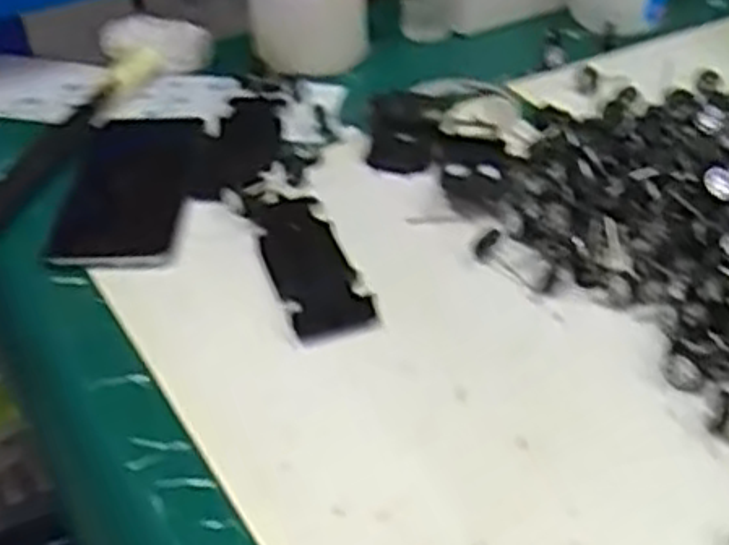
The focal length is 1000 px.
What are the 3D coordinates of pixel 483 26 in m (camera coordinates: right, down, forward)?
(0.102, -0.211, 0.852)

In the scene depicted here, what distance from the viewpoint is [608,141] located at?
25.28 inches

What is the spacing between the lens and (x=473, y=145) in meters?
0.675

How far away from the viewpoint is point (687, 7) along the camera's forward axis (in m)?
0.856

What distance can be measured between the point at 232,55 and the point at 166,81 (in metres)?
0.056

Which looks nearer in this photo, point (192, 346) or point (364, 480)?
point (364, 480)

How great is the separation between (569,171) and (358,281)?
17.4cm

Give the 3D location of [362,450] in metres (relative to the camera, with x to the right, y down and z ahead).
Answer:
(0.000, 0.084, 0.475)

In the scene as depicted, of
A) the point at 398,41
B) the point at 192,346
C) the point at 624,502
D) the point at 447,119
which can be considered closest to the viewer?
the point at 624,502

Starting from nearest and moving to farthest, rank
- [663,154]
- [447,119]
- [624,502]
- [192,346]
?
[624,502]
[192,346]
[663,154]
[447,119]

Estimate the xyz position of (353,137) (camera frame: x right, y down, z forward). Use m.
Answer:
(-0.007, -0.095, 0.703)

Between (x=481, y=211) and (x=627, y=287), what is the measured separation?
0.116 metres

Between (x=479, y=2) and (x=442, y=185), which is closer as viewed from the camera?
(x=442, y=185)

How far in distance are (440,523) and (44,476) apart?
651 millimetres

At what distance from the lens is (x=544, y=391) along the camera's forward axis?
504mm

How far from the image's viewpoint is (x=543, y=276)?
57.0cm

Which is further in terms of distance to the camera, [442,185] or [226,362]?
[442,185]

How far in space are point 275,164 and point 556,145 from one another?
0.187 meters

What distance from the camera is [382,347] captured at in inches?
21.07

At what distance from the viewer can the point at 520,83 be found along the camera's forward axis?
0.763 metres

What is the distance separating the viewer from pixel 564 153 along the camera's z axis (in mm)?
649

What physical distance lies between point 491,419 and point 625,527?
90mm

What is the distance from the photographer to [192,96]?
2.461ft
